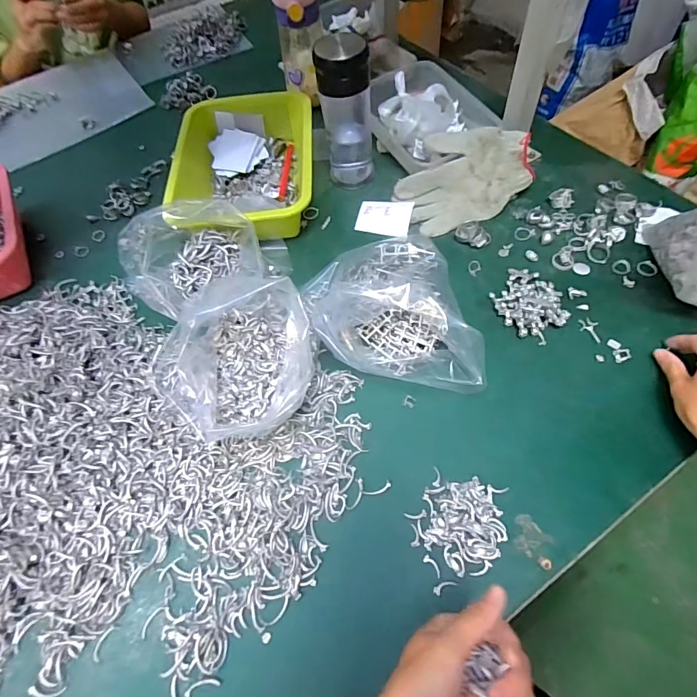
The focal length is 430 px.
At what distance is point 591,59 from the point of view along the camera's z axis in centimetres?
161.1

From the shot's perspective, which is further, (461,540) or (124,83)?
(124,83)

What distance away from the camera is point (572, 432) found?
43.3 cm

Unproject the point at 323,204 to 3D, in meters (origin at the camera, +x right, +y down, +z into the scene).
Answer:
(-0.036, -0.213, 0.635)

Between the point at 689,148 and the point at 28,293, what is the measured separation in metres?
1.53

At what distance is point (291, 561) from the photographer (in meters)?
0.39

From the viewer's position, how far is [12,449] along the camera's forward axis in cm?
42.6

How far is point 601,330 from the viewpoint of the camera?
1.575 feet

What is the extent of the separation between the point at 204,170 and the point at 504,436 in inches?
22.06

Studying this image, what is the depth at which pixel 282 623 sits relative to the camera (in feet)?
1.22

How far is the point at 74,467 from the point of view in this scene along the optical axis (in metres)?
0.43

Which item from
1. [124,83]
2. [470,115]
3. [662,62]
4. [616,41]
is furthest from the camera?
[616,41]

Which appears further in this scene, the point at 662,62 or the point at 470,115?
the point at 662,62

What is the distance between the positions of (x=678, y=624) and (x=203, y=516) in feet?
3.46

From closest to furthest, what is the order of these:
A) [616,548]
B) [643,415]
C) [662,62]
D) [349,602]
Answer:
1. [349,602]
2. [643,415]
3. [616,548]
4. [662,62]

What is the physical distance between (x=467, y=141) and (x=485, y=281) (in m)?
0.20

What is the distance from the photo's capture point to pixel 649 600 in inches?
36.85

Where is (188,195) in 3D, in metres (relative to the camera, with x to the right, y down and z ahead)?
(-0.225, -0.214, 0.602)

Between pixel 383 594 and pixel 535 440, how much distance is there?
20.7cm

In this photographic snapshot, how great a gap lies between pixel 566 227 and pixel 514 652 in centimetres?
49.2

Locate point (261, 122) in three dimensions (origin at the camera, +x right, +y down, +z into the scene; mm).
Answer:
(-137, -357, 679)

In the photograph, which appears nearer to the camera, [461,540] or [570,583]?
[461,540]

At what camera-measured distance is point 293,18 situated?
0.61 m
